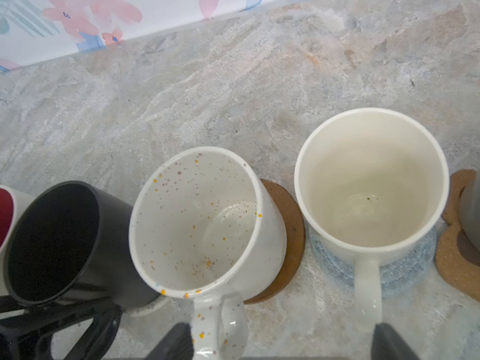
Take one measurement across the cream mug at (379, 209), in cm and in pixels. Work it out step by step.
Physical size ~ 7.2 cm
Edge pixels: (320, 239), (448, 176)
Size in pixels = sqrt((448 - 320)**2 + (239 - 176)**2) = 143 px
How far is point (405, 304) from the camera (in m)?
0.22
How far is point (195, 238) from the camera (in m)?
0.25
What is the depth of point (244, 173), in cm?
19.4
